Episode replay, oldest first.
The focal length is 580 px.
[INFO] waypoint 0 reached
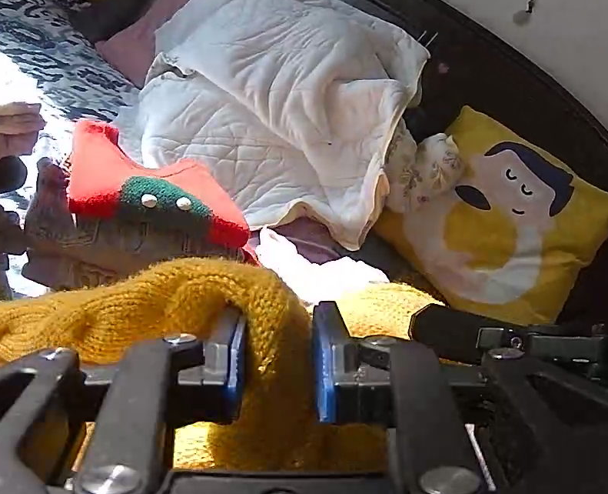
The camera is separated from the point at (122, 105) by 117cm.
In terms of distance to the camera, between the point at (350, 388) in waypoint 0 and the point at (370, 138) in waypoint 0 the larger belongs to the point at (370, 138) in waypoint 0.
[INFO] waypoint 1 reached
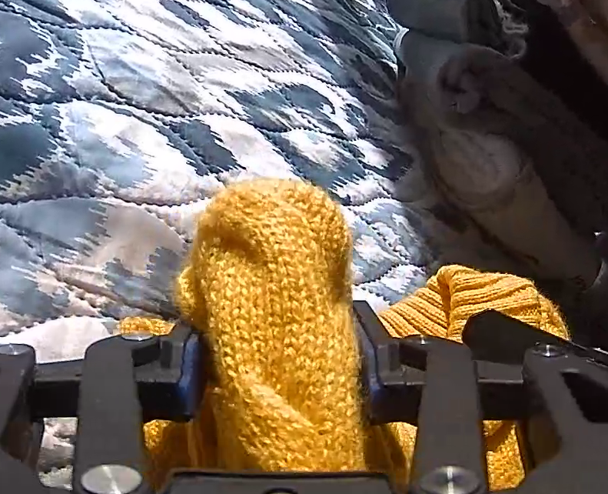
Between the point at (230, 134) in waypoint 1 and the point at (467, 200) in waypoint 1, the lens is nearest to the point at (230, 134) in waypoint 1.
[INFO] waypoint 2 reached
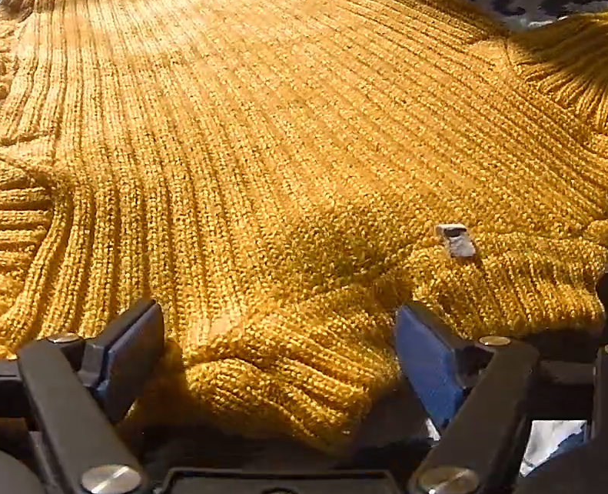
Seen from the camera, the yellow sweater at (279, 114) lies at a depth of 23cm.
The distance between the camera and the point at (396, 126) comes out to 23cm.
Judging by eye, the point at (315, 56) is 27cm from the camera.
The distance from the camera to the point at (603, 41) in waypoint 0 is 104cm.
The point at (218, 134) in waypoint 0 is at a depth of 98cm.
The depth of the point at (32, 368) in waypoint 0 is 9cm.
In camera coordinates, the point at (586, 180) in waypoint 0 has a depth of 102cm.
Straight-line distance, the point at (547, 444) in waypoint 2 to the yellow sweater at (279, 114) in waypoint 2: 16cm.
